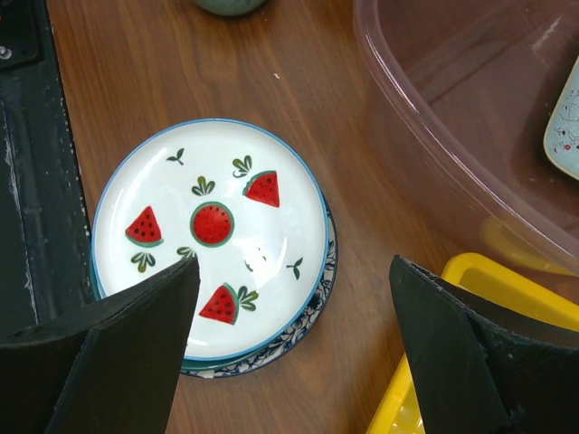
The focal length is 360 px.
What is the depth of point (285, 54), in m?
0.388
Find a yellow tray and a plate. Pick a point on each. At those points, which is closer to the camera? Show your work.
Yellow tray: pixel (471, 271), depth ≈ 27.7 cm
Plate: pixel (215, 190), depth ≈ 31.9 cm
Compare the depths: 27.7 < 31.9
Closer to the camera: yellow tray
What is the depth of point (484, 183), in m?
0.183
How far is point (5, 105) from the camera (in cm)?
38.1
